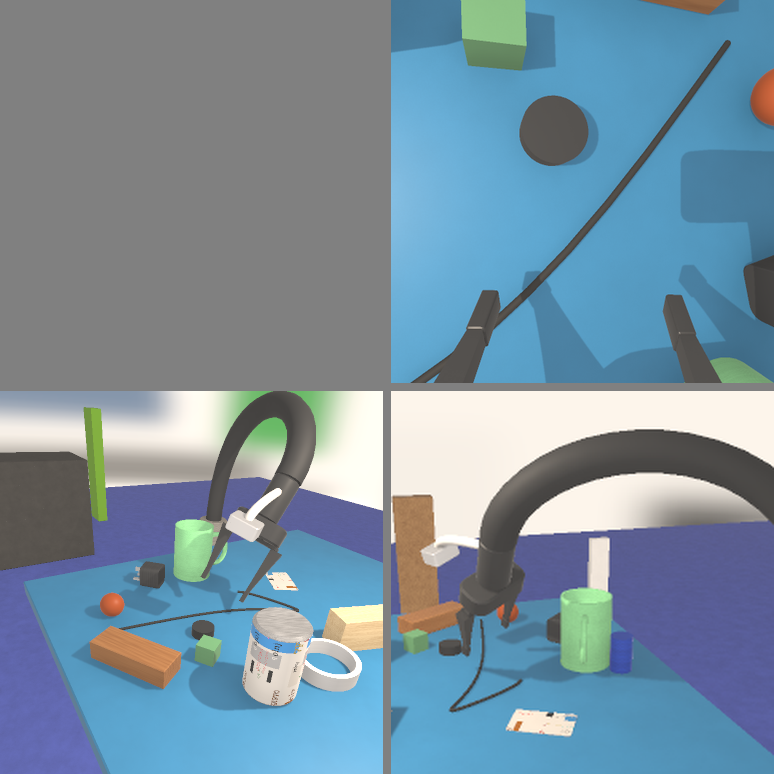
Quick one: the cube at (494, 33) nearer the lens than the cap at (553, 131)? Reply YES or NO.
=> YES
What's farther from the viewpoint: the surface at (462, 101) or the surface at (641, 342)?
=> the surface at (641, 342)
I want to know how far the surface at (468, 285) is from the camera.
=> 0.162 m
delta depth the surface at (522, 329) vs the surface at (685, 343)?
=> 0.059 m
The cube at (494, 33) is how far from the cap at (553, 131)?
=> 0.054 m
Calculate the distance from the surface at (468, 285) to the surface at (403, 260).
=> 0.036 m
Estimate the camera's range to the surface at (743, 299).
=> 0.217 m
